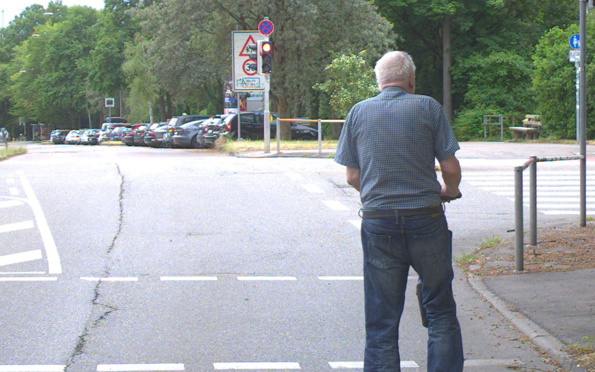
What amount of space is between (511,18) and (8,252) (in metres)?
46.9

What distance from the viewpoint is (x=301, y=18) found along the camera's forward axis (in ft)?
168

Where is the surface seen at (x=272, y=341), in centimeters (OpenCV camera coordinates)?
(-17, 104, 1081)

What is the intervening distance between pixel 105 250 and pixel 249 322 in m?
5.28

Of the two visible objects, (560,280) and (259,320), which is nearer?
(259,320)

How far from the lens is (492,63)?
6040 cm

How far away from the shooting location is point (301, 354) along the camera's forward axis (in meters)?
10.4

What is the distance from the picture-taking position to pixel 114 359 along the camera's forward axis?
10.1 metres

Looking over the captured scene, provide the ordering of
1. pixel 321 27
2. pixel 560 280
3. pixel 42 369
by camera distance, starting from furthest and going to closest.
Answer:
pixel 321 27, pixel 560 280, pixel 42 369

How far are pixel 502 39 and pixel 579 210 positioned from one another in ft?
129

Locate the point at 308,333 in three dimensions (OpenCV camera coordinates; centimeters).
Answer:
(8, 103, 1130)

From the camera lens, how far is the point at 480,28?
64035 mm

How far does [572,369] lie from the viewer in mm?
9553

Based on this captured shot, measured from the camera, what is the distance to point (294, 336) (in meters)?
11.0

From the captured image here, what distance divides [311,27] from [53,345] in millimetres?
40737

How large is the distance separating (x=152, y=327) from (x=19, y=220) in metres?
9.36

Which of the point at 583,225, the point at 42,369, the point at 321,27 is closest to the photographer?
the point at 42,369

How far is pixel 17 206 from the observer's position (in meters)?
22.6

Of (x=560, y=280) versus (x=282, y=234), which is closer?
(x=560, y=280)

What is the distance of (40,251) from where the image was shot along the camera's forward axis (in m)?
16.8

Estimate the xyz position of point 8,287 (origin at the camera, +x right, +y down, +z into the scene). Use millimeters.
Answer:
(-2457, 861, 13733)

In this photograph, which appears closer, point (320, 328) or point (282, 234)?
point (320, 328)

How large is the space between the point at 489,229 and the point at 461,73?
43036mm
